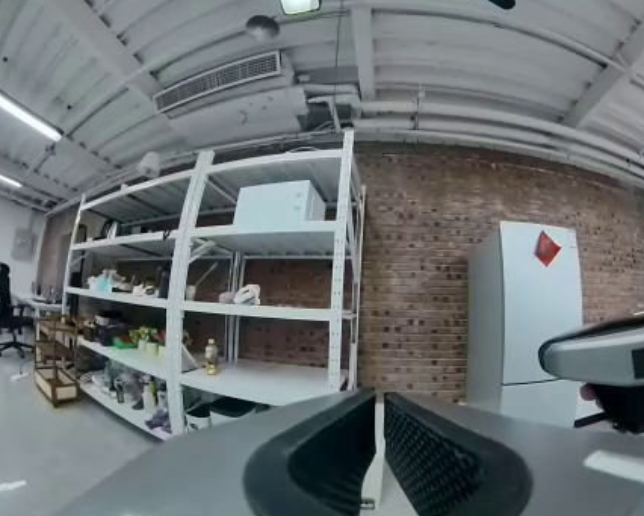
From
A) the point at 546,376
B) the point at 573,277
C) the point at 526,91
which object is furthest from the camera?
the point at 526,91

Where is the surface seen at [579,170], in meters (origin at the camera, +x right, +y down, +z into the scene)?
(2.473, -1.001, 1.312)

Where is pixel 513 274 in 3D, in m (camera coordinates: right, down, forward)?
(0.913, 0.064, 0.850)

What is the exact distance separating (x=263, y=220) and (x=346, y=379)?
1074mm

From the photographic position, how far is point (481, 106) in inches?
60.74

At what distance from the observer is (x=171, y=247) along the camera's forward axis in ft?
5.509

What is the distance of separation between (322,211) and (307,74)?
4.101 ft

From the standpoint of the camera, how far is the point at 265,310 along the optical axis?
1081 mm

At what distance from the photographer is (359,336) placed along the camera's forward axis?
1.561 meters

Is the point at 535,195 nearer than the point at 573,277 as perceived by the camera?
No

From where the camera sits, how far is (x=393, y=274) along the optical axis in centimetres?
159.5

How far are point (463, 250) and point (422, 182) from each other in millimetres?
653

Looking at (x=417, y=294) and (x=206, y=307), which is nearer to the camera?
(x=206, y=307)

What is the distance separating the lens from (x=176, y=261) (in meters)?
1.319

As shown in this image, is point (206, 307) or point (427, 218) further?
point (427, 218)

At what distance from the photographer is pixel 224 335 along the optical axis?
1835mm

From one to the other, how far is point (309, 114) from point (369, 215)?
3.412 ft

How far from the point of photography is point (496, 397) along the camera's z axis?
0.779m

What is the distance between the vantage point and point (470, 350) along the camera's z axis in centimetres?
120.7

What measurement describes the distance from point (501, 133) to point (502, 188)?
458mm

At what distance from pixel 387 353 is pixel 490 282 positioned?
33.88 inches

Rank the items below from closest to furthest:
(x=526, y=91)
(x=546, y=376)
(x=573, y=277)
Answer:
(x=546, y=376) → (x=573, y=277) → (x=526, y=91)

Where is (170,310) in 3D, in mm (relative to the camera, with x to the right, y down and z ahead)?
(-898, 284, 1256)
